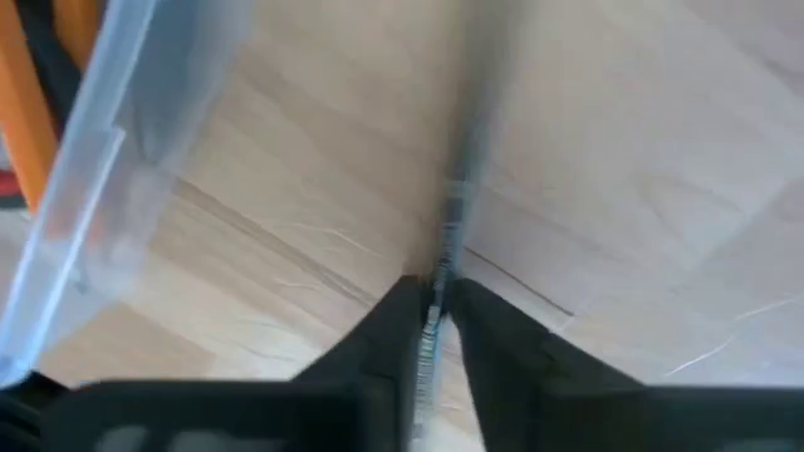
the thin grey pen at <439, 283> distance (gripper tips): 18 mm.
